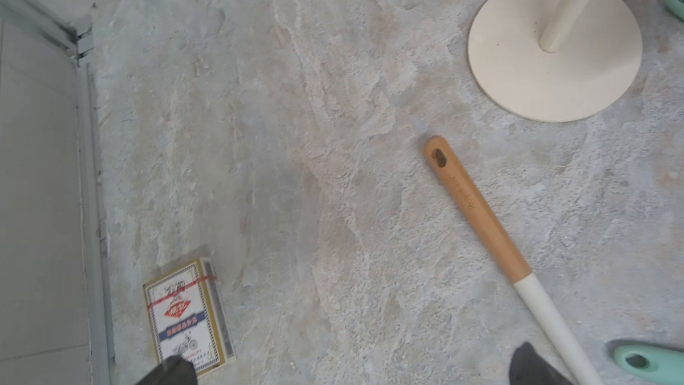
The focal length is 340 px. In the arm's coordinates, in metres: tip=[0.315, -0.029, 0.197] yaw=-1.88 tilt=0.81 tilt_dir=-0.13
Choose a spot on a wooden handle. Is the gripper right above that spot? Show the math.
Wooden handle: pixel (441, 157)
Spot straight below the gripper: (401, 318)
Offset right in the picture ≈ 0.040 m
Offset up in the picture ≈ 0.117 m
Picture right, in the arm's axes = (cos(yaw), sin(yaw)) = (cos(-1.88), sin(-1.88)) = (-0.304, -0.953)
Picture up, in the arm's axes = (-sin(yaw), cos(yaw)) = (0.953, -0.304)
Move = offset right × picture right + offset up × picture up = 0.040 × (-0.304, -0.953) + 0.117 × (0.953, -0.304) = (0.099, -0.074) m
New position = tip + move = (0.315, -0.029) + (0.099, -0.074) = (0.414, -0.103) m
Length of the move = √(0.099² + (-0.074)²) = 0.124 m
Lined up (within 0.02 m)? 0.124 ≥ 0.02, so no
